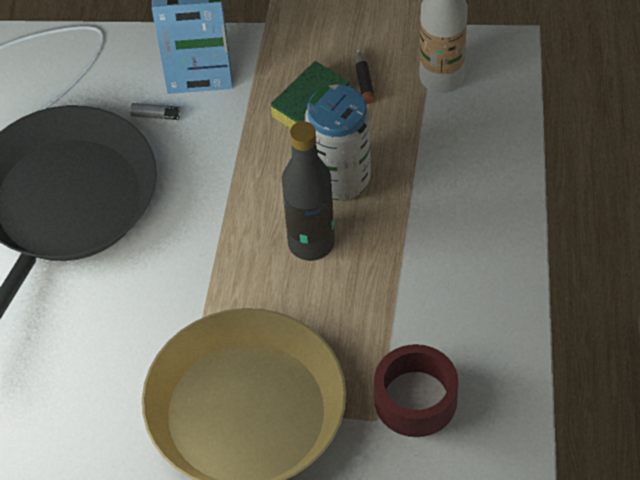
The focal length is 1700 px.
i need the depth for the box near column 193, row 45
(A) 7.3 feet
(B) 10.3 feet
(A) 7.3 feet

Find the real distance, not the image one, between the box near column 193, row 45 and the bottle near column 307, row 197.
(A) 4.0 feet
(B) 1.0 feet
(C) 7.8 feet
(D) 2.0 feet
(B) 1.0 feet

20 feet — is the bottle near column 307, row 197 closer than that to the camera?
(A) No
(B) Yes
(B) Yes

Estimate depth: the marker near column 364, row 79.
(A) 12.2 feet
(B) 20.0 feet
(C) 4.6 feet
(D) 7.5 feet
(D) 7.5 feet

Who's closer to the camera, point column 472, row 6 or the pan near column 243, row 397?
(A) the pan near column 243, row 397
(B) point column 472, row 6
(A) the pan near column 243, row 397

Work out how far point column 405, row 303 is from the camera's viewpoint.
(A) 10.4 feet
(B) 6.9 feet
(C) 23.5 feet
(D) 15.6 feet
(B) 6.9 feet

